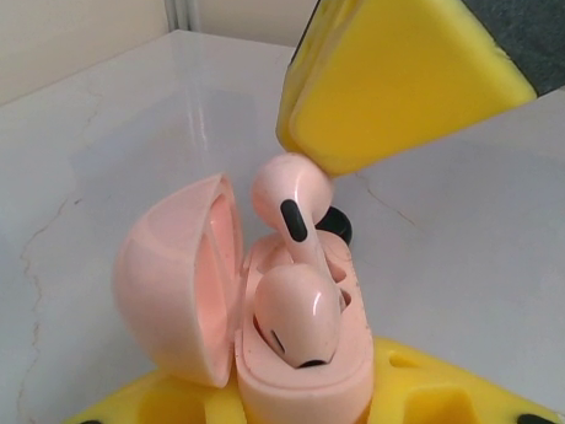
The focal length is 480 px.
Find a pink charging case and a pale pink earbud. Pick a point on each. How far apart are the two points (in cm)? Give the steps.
Pink charging case: pixel (186, 283), depth ≈ 6.5 cm
Pale pink earbud: pixel (295, 301), depth ≈ 7.0 cm
Gap across the image ≈ 1.5 cm
Depth gap = 7.0 - 6.5 = 0.5 cm
Total distance = √(gap across the image² + depth gap²) = √(1.5² + 0.5²) = 1.6 cm
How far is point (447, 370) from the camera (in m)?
0.076
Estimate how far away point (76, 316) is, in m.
0.293
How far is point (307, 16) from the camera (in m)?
0.725
